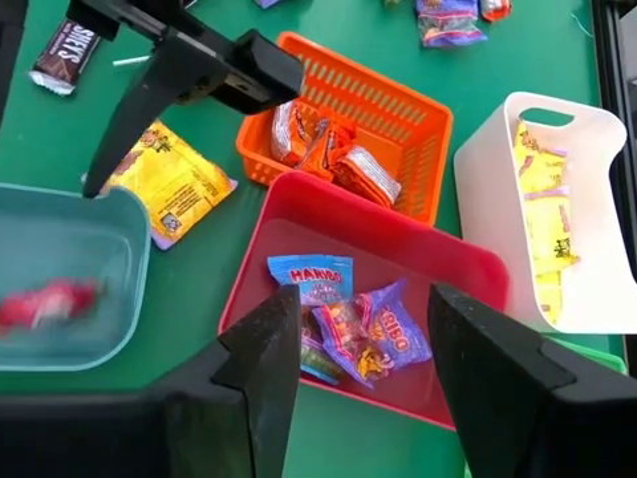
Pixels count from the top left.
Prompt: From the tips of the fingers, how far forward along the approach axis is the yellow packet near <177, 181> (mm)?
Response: 207 mm forward.

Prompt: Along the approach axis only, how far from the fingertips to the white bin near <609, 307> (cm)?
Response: 22.8 cm along the approach axis.

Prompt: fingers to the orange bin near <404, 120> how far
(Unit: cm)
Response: Something like 29.1 cm.

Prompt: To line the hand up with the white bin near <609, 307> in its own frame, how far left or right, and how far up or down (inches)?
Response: Shift 9.3 in to the right and 5.1 in down.

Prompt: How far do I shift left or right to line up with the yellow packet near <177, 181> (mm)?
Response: Approximately 114 mm to the left.

